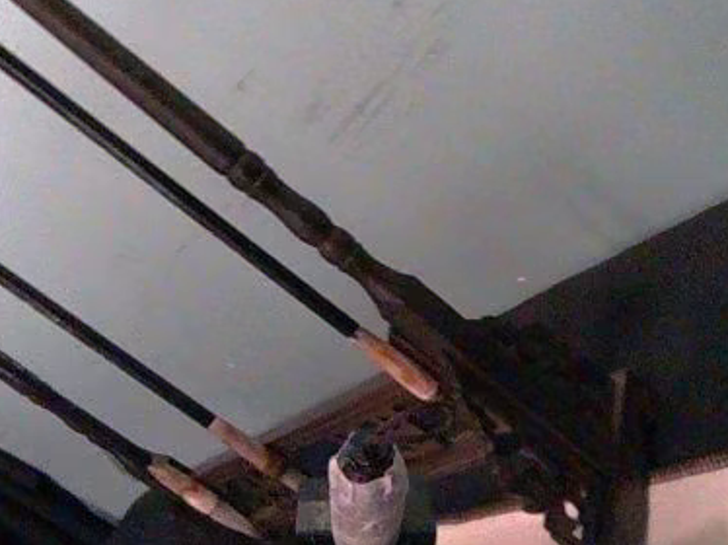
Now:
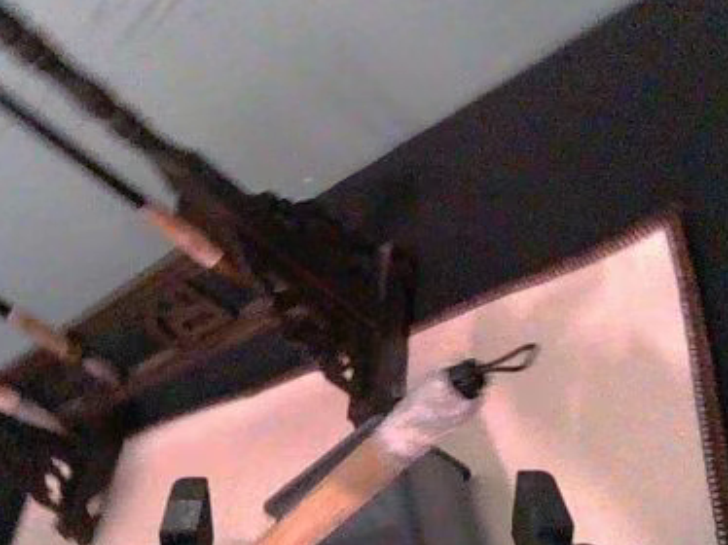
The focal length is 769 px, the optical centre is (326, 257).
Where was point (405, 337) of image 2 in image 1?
[645, 487]
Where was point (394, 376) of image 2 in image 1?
[632, 537]
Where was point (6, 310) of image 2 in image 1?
[208, 420]
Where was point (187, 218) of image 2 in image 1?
[400, 348]
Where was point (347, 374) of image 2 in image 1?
[577, 533]
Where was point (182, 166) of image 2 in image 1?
[396, 295]
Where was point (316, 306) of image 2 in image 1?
[541, 450]
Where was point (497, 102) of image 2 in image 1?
out of view
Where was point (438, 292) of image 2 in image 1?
[685, 434]
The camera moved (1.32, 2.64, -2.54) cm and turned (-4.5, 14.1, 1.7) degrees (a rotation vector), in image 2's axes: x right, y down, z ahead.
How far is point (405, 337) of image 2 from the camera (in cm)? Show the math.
Match in image 1: (645, 487)
Lens distortion: small
Without the rotation = (645, 487) rotated by (4.5, -14.1, -1.7) degrees = (441, 403)
Parallax in y = 403 − 337 = 66 px
Pixels from centre = 403 − 257 = 146 px
Depth = (focal length × move down − pixels from centre × move ahead) / parallax = (769 × 2.64 − 146 × (-2.54)) / 66 = (2030.16 − (-370.84)) / 66 = 2401 / 66 = 36.4 cm
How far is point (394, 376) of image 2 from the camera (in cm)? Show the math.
Match in image 1: (632, 537)
Lens distortion: small
Without the rotation = (632, 537) rotated by (4.5, -14.1, -1.7) degrees = (430, 449)
Parallax in y = 449 − 376 = 73 px
Pixels from centre = 449 − 257 = 192 px
Depth = (focal length × move down − pixels from centre × move ahead) / parallax = (769 × 2.64 − 192 × (-2.54)) / 73 = (2030.16 − (-487.68)) / 73 = 2517.84 / 73 = 34.5 cm
